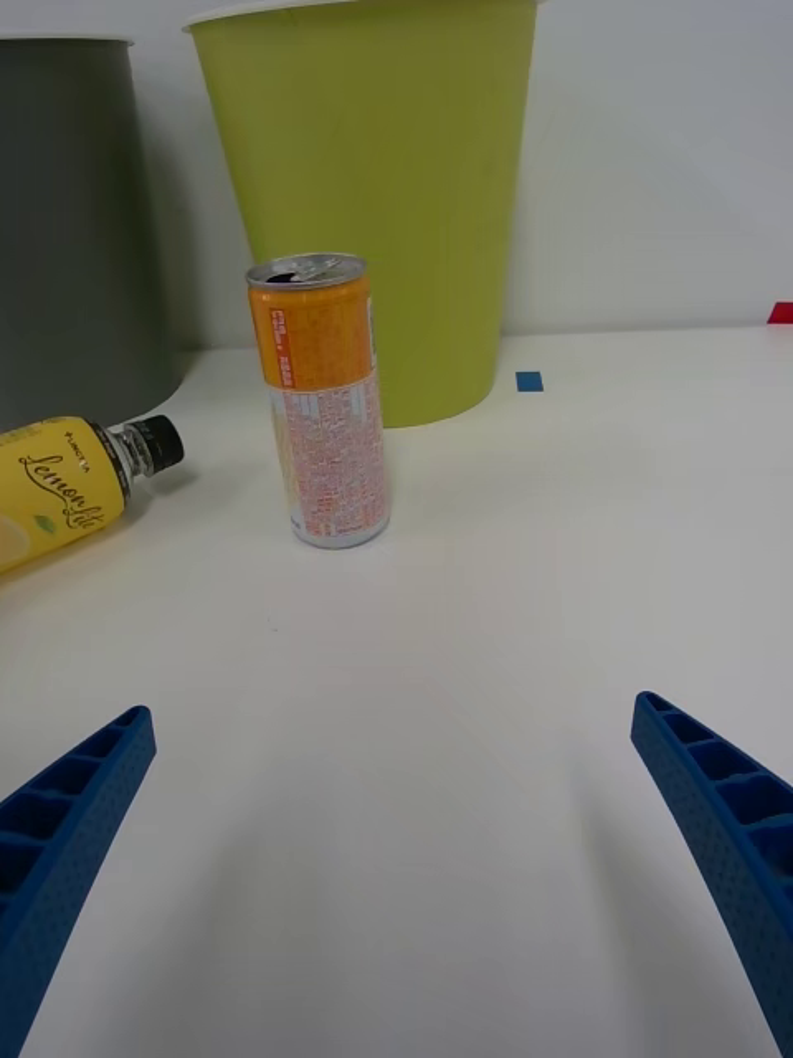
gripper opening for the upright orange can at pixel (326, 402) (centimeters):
5
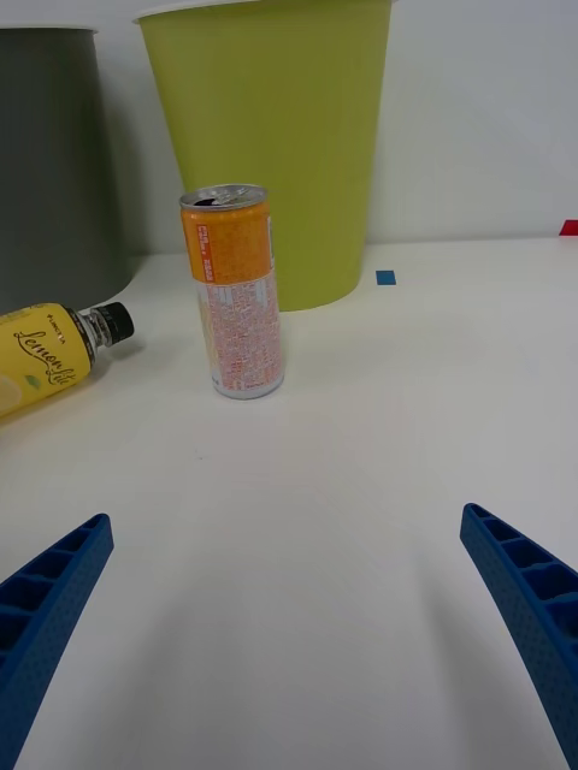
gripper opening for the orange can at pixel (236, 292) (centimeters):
5
